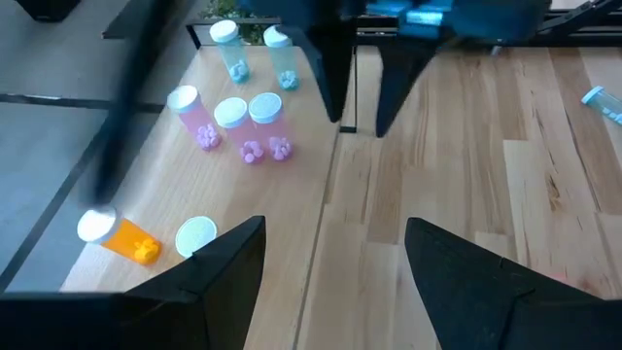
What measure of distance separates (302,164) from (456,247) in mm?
207

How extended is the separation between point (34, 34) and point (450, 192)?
11.339 ft

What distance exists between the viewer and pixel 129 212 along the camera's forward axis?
0.28 m

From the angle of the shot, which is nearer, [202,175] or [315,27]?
[315,27]

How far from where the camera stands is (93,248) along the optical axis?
10.45 inches

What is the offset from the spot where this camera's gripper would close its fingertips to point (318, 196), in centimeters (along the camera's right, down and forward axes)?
(-0.6, -0.3, 15.2)

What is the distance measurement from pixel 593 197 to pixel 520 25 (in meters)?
0.33

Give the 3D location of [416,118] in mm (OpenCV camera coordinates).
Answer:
(157, -90, 476)

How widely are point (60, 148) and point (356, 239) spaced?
2.10 meters

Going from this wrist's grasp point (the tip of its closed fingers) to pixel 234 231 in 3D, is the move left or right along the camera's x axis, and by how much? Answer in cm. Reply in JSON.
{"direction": "left", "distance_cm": 3.3}

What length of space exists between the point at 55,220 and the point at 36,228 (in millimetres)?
93

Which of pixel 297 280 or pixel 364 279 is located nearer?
pixel 297 280

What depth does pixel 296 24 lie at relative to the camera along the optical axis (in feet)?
0.66

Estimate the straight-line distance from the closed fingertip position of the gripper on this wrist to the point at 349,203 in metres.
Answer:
0.31

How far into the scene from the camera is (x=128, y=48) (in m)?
2.28

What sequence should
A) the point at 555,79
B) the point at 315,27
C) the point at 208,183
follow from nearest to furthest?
the point at 315,27 → the point at 208,183 → the point at 555,79

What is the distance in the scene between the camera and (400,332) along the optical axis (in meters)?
0.33

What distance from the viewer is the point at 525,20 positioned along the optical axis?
0.539ft

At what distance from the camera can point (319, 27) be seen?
0.662 feet

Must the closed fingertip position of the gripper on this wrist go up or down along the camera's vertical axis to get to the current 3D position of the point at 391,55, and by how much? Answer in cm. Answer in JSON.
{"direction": "up", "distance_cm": 10.7}

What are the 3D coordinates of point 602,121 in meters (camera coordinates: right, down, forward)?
(0.398, -0.078, 0.429)

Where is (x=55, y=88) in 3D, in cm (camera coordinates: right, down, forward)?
(-176.3, -60.9, 213.5)

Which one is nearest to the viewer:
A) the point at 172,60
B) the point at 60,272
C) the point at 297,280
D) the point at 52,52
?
the point at 297,280

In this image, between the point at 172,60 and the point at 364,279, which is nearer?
the point at 364,279

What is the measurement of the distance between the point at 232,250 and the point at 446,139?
0.43m

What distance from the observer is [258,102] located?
9.71 inches

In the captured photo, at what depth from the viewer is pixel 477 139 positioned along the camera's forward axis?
44.2 cm
